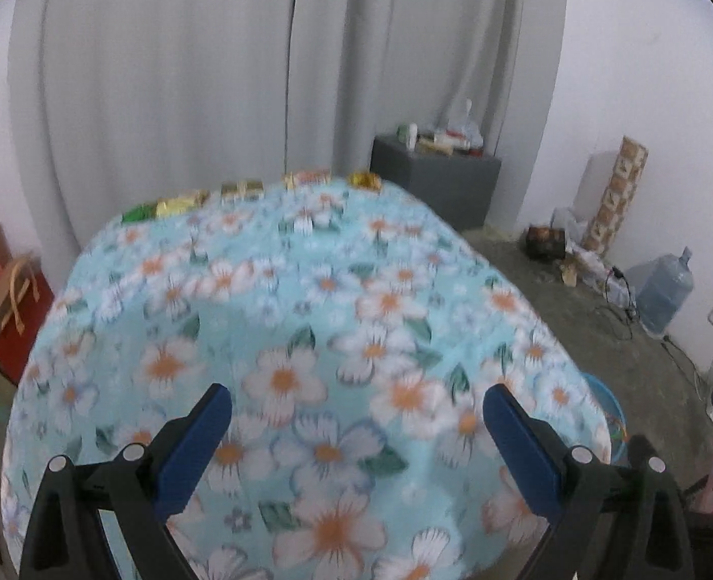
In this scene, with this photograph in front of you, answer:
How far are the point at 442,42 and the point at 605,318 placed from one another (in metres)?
1.49

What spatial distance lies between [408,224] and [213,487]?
0.40m

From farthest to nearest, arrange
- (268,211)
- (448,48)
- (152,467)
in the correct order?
(448,48) → (268,211) → (152,467)

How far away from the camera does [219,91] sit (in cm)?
82.6

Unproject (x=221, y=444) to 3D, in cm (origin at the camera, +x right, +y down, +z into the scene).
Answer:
(-9.1, 10.4, 17.9)

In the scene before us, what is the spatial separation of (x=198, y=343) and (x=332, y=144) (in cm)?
107.9

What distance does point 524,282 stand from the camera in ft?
4.03

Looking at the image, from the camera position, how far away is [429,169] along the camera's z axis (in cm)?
115.8

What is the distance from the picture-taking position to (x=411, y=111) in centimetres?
130.4

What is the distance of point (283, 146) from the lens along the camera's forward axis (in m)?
1.08

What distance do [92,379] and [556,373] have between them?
0.44m

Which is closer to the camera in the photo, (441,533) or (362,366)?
(441,533)

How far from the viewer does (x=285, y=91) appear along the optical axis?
95.2 centimetres

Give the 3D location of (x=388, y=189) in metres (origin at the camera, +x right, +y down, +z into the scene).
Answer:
(0.058, -0.183, 0.548)

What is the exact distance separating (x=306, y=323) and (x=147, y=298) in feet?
0.58

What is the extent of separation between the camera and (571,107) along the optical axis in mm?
1106

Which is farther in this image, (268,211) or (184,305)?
(268,211)

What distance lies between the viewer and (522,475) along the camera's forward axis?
0.07 m

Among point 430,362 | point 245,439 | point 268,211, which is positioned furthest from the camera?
point 268,211

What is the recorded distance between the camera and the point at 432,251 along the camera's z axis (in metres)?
0.39

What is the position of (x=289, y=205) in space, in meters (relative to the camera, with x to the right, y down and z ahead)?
(-0.098, -0.125, 0.442)

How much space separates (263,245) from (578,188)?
1.96 metres

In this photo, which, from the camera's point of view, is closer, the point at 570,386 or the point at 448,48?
the point at 570,386
